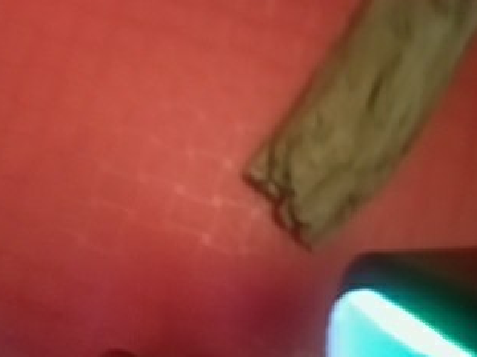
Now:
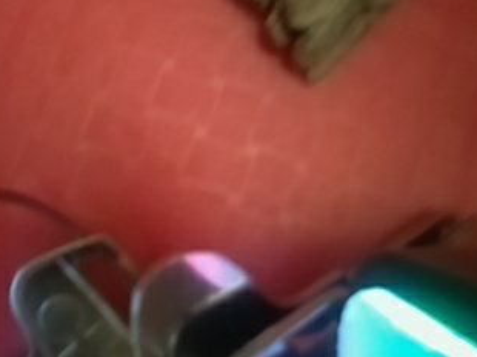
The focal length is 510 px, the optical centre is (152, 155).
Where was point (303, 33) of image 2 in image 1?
[305, 224]
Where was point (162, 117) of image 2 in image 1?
[203, 280]
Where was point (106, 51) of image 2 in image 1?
[159, 229]
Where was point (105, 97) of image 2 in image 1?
[159, 265]
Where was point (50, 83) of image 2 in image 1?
[117, 255]
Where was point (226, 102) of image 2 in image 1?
[251, 267]
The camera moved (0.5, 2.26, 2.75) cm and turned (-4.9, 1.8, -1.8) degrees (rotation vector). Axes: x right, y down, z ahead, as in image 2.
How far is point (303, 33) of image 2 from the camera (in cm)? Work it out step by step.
Same point in image 1: (305, 224)
Lens distortion: small
With the camera's turn undone = (305, 224) rotated by (4.9, -1.8, 1.8) degrees = (285, 184)
Shift in y = 184 - 33 = 151 px
Pixels from centre = 184 - 155 = 29 px
Depth = (focal length * move down - pixels from centre * move ahead) / shift = (510 * 2.26 - 29 * 2.75) / 151 = (1152.6 - 79.75) / 151 = 1072.85 / 151 = 7.1 cm
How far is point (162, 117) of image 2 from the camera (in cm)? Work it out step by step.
Same point in image 1: (203, 280)
Lens distortion: small
With the camera's turn undone = (203, 280) rotated by (4.9, -1.8, 1.8) degrees = (183, 236)
Shift in y = 236 - 117 = 119 px
Pixels from centre = 236 - 155 = 81 px
Depth = (focal length * move down - pixels from centre * move ahead) / shift = (510 * 2.26 - 81 * 2.75) / 119 = (1152.6 - 222.75) / 119 = 929.85 / 119 = 7.8 cm
